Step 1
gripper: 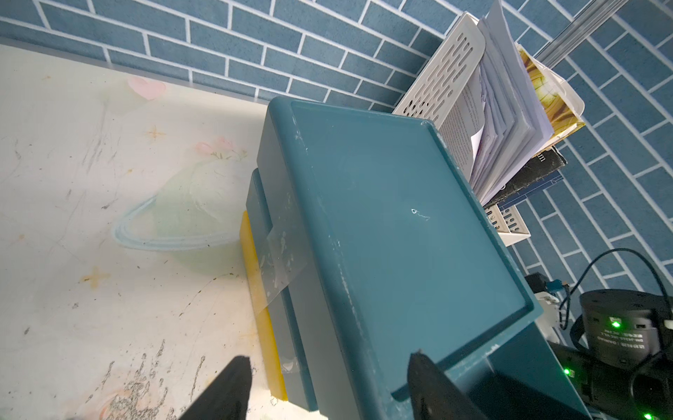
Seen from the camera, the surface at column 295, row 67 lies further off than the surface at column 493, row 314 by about 12.1 inches.
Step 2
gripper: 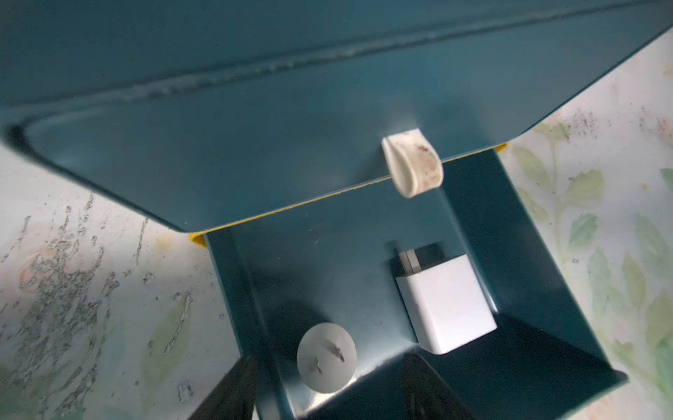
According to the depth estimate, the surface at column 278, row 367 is 6.5 inches from the camera.
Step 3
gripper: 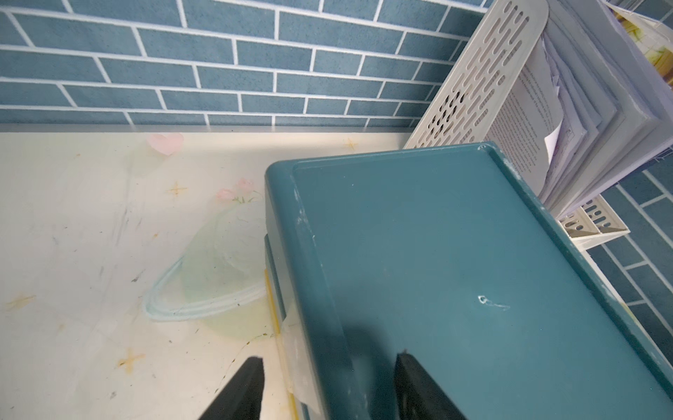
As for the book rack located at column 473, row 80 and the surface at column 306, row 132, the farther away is the surface at column 306, row 132.
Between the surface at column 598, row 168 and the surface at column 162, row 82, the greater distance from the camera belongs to the surface at column 162, row 82.
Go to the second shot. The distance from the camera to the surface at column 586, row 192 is 9.1 inches.
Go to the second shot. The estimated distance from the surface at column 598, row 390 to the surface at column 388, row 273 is 4.8 inches.
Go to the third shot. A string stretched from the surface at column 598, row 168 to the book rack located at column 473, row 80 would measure 7.5 inches.
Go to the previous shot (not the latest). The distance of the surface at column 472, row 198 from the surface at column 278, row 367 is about 7.1 inches.
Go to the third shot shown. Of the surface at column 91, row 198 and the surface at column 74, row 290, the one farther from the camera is the surface at column 91, row 198.
